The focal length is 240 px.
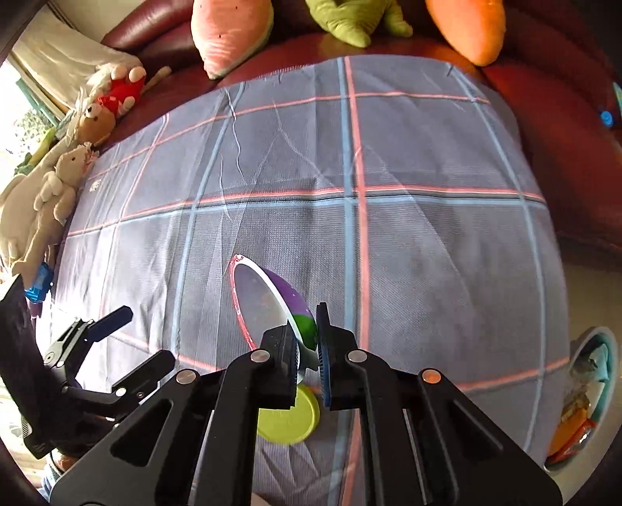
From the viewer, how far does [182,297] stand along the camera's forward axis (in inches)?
8.32

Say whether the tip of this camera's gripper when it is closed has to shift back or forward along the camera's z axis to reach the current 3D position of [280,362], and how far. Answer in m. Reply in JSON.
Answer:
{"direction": "back", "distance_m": 0.053}

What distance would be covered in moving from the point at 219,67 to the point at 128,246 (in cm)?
56.6

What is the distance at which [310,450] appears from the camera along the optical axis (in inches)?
5.50

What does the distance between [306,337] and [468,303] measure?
131 millimetres

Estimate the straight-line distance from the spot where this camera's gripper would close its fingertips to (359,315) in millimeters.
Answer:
56

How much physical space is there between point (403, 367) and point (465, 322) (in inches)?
2.28

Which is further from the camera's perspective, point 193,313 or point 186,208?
point 186,208

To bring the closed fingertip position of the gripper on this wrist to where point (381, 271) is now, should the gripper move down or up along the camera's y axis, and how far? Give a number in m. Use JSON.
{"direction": "up", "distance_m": 0.021}

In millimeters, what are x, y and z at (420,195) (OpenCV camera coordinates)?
(98, -48, 187)

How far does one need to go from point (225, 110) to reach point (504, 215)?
15.01 inches

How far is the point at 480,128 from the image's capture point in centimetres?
19.4

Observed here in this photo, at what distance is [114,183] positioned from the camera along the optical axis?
0.35 m

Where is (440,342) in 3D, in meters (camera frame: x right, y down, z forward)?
(0.097, 0.067, 0.146)

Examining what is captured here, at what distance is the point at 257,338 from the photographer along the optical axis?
5.47 inches

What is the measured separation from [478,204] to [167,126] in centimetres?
49.1

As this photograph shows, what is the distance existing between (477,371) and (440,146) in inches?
8.20

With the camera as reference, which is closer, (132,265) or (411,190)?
(411,190)

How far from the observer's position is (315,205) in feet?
0.69

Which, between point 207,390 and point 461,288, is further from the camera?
point 461,288

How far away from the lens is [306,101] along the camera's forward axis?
26.6 cm

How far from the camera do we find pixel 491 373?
12.5 centimetres

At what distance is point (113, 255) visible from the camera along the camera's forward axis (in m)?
0.27

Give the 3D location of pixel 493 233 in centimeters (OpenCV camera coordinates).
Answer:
(15.9, -1.5, 15.9)

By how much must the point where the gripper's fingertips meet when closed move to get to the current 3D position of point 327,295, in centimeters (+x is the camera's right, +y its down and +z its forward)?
(1.4, -0.2, 5.1)

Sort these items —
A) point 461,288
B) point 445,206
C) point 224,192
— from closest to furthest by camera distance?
point 461,288 < point 445,206 < point 224,192

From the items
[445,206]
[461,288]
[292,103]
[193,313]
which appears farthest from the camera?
[292,103]
